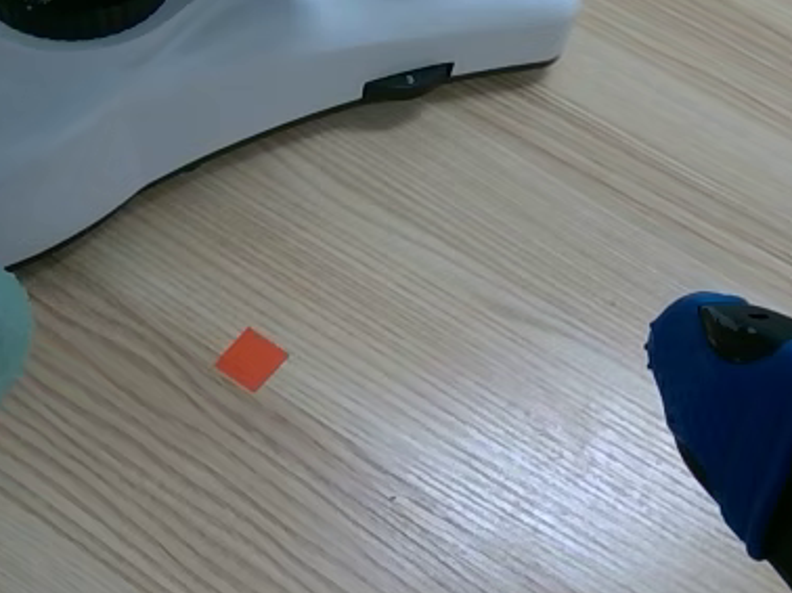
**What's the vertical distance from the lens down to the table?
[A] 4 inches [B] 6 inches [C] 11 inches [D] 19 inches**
[C] 11 inches

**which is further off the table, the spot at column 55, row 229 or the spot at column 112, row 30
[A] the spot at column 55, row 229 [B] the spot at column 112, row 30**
[B] the spot at column 112, row 30

